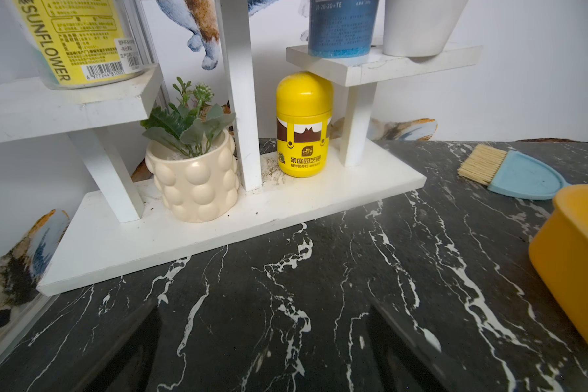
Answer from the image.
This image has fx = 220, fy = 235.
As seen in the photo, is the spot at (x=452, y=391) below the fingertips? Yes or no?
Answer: yes
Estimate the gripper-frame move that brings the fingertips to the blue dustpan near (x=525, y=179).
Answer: 0.353m right, 0.034m down, 0.209m forward
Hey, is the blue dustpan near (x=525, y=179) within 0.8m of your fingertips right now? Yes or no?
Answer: yes
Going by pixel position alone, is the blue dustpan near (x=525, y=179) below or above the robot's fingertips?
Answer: above
